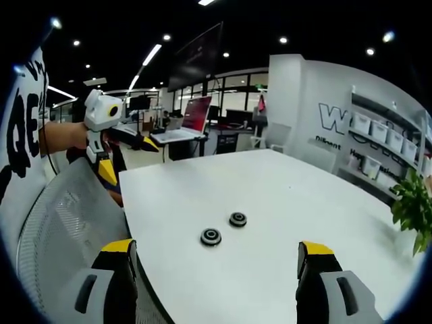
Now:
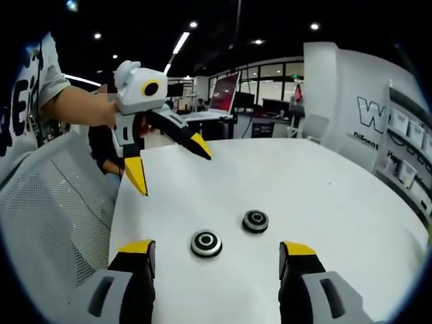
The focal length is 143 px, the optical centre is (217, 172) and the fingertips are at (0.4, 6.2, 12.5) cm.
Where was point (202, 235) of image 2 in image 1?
[208, 231]
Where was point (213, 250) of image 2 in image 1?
[217, 240]
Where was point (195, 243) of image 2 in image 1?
[204, 236]
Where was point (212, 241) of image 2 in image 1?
[215, 234]
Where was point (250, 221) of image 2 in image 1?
[234, 219]
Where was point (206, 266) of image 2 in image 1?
[213, 250]
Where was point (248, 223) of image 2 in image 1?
[233, 221]
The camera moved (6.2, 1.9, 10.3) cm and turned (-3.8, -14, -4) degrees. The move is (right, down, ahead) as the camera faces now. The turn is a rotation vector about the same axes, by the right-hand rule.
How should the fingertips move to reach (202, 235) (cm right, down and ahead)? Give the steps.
In image 1: (208, 231)
Lens distortion: small
Without the rotation = (208, 231) rotated by (3.8, 14, 4) degrees = (239, 221)
Disparity in x = 239 - 202 = 37 px
Pixels from centre = 239 - 217 = 22 px
Depth = (focal length * move right - pixels from centre * move ahead) / disparity = (143 * 6.2 - 22 * 10.3) / 37 = (886.6 - 226.6) / 37 = 660 / 37 = 17.8 cm
Right of the camera ≈ -1.9 cm
Down from the camera ≈ 8.4 cm
From the fingertips = (right, down, depth) - fingertips = (-1.9, 8.4, 17.8) - (0.4, 6.2, 12.5) = (-2.3, 2.2, 5.3) cm
Would closing now pinch that exact spot? no
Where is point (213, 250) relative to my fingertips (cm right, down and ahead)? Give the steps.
In image 1: (217, 240)
Lens distortion: large, but it mostly cancels out here
Without the rotation = (217, 240) rotated by (3.8, 14, 4) degrees = (248, 231)
Disparity in x = 248 - 213 = 35 px
Pixels from centre = 248 - 217 = 31 px
Depth = (focal length * move right - pixels from centre * move ahead) / disparity = (143 * 6.2 - 31 * 10.3) / 35 = (886.6 - 319.3) / 35 = 567.3 / 35 = 16.2 cm
Right of the camera ≈ -0.5 cm
Down from the camera ≈ 9.9 cm
From the fingertips = (right, down, depth) - fingertips = (-0.5, 9.9, 16.2) - (0.4, 6.2, 12.5) = (-0.9, 3.7, 3.7) cm
Would closing now pinch that exact spot? no
